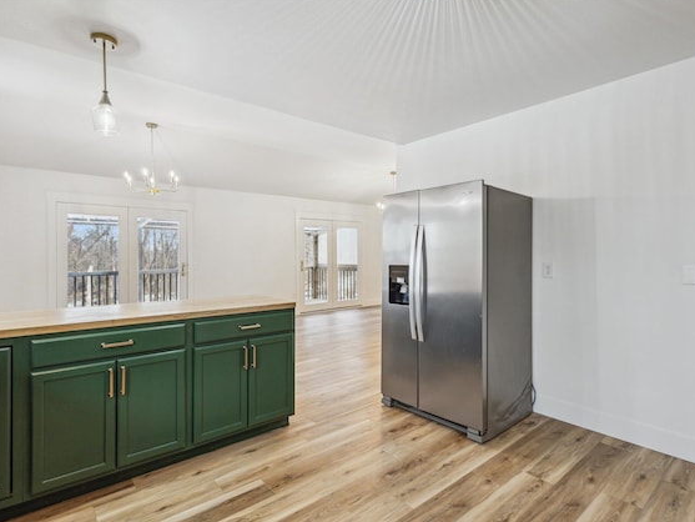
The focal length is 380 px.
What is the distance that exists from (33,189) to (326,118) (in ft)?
13.7

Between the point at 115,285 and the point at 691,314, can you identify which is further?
the point at 115,285

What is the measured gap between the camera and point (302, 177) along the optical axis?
6.44 m

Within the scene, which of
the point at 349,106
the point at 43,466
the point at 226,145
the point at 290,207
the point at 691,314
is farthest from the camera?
the point at 290,207

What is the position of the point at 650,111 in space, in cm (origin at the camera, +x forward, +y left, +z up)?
(262, -203, 100)

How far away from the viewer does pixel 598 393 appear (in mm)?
2864

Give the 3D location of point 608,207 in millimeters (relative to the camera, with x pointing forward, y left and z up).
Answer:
(2803, -1873, 383)

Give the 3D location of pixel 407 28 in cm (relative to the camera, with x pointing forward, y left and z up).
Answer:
(211, -33, 129)

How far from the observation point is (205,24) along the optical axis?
201cm

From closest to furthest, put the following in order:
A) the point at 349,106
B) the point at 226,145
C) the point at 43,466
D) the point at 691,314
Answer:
the point at 43,466, the point at 691,314, the point at 349,106, the point at 226,145

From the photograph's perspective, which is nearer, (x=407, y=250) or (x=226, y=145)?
(x=407, y=250)

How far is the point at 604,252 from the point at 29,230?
6.32m

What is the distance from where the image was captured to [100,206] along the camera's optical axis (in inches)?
209

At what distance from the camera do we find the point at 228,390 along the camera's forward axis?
8.09 feet

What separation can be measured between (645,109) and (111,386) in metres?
3.76

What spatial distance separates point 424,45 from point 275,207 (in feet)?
17.5

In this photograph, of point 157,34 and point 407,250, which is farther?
point 407,250

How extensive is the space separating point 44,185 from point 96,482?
14.8 ft

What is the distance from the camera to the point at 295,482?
2.14 m

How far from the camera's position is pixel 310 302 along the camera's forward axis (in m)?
7.99

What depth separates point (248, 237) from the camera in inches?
273

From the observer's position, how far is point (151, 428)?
7.06 feet

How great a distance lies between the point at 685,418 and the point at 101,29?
421 cm
